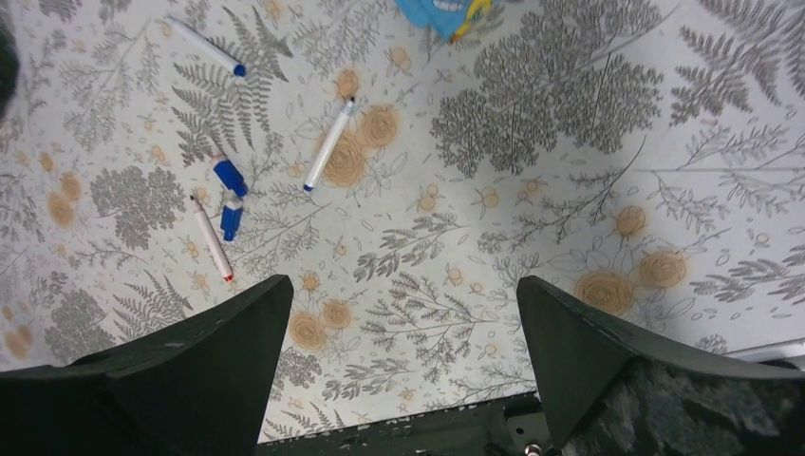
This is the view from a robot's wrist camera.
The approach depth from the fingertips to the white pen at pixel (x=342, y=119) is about 181 mm.
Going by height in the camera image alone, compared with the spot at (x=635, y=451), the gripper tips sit higher.
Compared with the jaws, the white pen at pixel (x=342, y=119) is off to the left.
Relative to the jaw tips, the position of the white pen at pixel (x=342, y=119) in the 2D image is higher.
